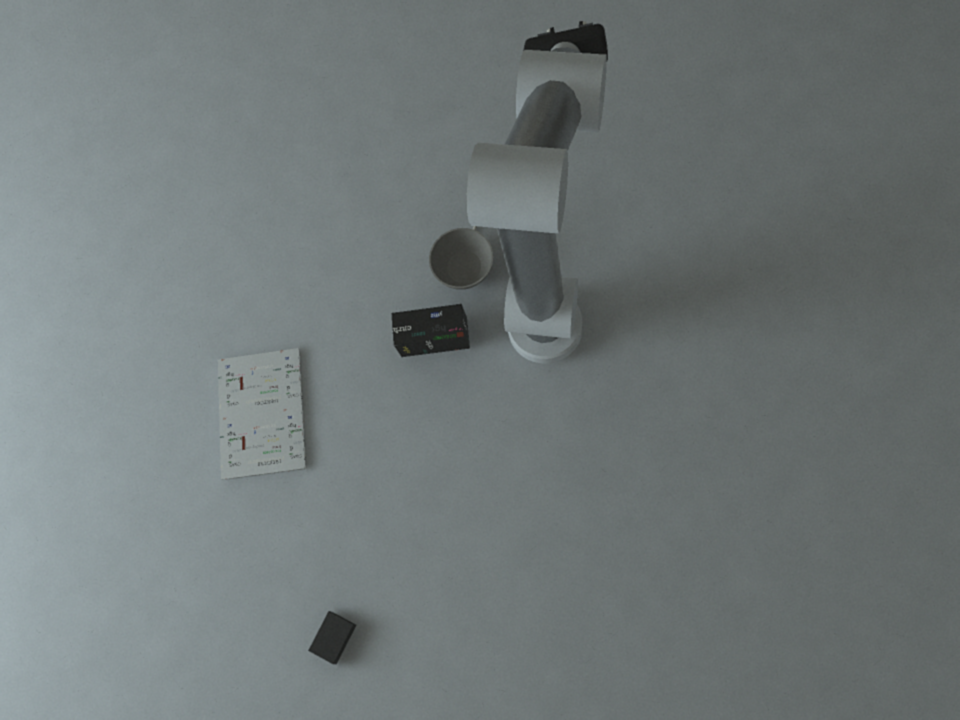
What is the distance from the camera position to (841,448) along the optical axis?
5.395 feet

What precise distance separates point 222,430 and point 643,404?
759 millimetres

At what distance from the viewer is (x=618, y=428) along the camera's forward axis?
1.699 meters

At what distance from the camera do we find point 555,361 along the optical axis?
5.714 feet

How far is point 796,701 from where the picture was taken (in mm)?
1539

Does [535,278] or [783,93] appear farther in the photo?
[783,93]

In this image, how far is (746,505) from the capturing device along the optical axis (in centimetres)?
163.5

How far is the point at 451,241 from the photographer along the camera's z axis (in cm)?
181.4

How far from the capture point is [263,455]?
5.749ft

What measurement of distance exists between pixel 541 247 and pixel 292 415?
669 millimetres

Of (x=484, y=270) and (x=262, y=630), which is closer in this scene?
(x=262, y=630)

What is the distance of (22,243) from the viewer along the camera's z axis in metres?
1.952

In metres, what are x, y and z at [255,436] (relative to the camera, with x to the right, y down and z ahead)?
(-0.406, 0.138, 1.765)

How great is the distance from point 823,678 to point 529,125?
0.984 m

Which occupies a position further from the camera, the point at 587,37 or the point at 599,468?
the point at 599,468

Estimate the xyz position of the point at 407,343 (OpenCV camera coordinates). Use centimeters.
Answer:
(-12.7, -2.9, 171.4)

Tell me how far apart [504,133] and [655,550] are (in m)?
0.839
